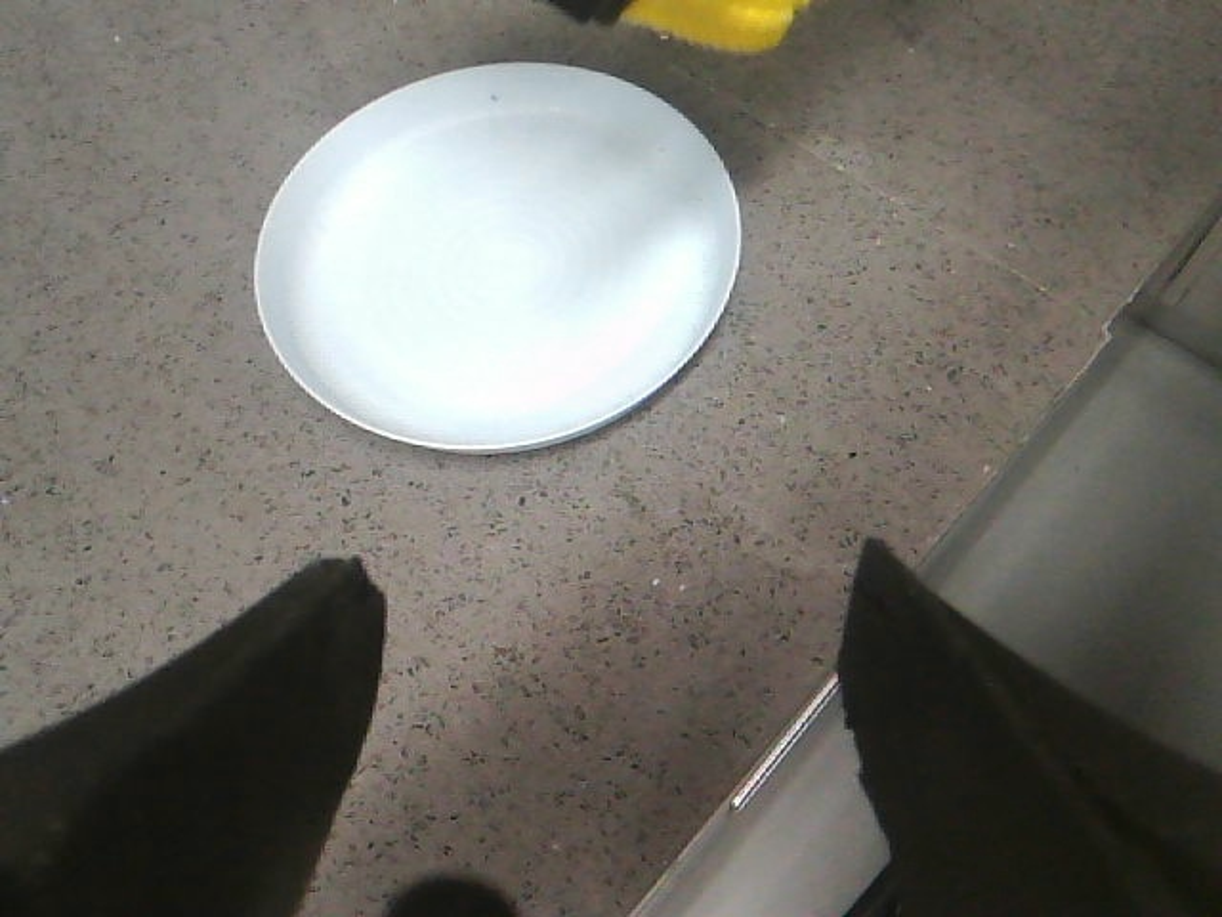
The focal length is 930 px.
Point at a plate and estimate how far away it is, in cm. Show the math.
Pixel: (499, 256)
Edges: (256, 257), (737, 257)
Span in the image = 737 - 256 = 481 px
True span ≈ 18.2 cm
Distance = focal length · true span / span in the image = 930 · 18.2 / 481 = 35.2 cm
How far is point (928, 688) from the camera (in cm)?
9.4
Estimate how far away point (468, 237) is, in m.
0.378
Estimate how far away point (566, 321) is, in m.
0.355
